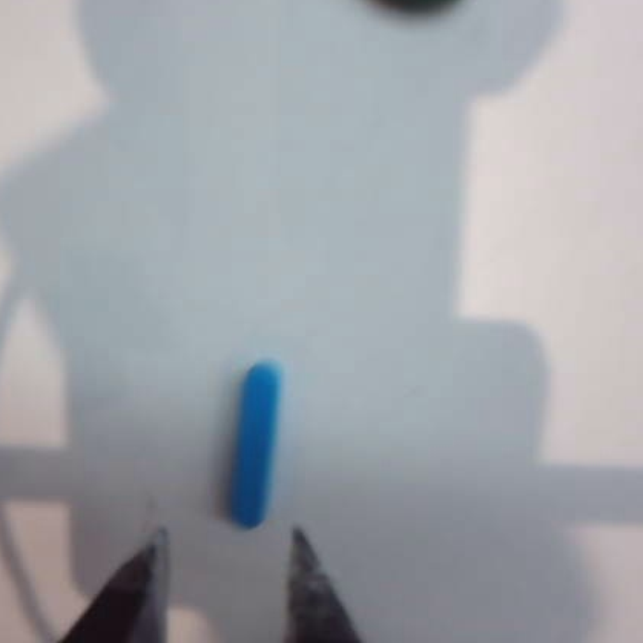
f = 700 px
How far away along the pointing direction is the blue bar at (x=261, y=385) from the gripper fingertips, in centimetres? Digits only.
3.9

